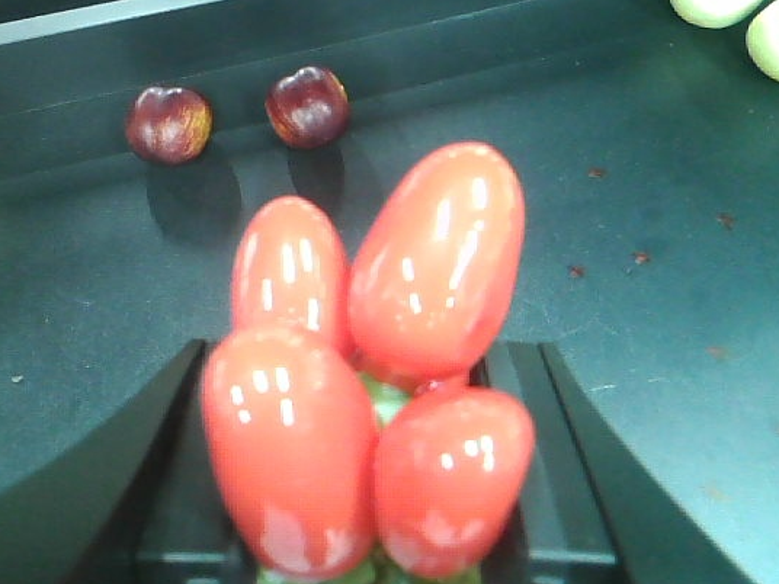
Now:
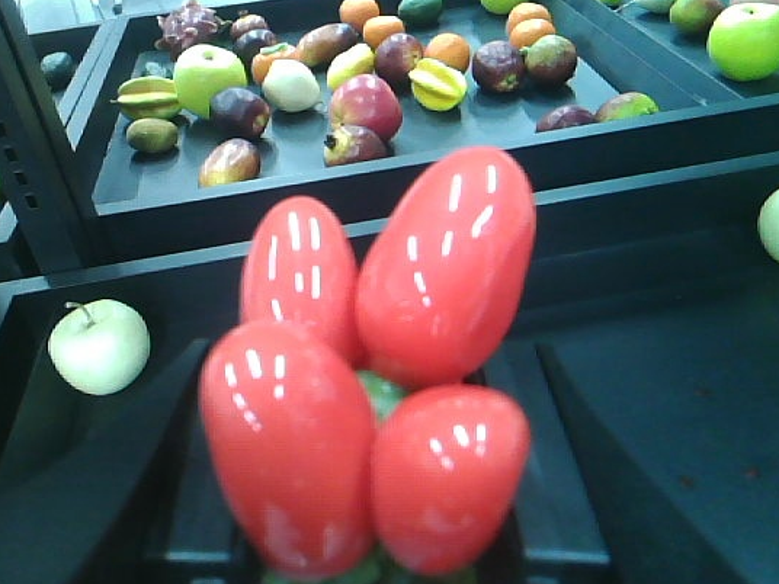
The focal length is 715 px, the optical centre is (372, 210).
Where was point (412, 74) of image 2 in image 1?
out of view
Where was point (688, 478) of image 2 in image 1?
[578, 267]
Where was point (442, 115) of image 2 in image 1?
out of view
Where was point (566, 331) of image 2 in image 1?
[457, 110]
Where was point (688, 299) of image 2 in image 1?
[587, 67]
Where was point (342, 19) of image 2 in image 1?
out of view
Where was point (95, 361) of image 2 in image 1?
out of view
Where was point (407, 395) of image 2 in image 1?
moved
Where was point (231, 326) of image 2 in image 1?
[64, 118]
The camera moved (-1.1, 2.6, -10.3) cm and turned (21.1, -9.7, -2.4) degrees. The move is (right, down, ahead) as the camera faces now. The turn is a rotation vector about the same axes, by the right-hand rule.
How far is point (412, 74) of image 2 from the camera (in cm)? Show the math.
Same point in image 1: out of view, so can't triangulate
Estimated depth ≈ 109.2 cm
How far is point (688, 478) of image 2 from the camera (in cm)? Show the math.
Same point in image 1: (578, 267)
Lens distortion: small
With the camera's turn undone = (578, 267) rotated by (-21.1, 9.7, 2.4) degrees = (742, 583)
Parallax in y = 583 − 478 = 105 px
Pixels from centre = 583 − 210 = 373 px
Depth = (focal length × move down − pixels from centre × move ahead) ÷ parallax = (715 × 2.6 − 373 × (-10.3)) ÷ 105 = (1859 − (-3841.9)) ÷ 105 = 5700.9 ÷ 105 = 54.3 cm
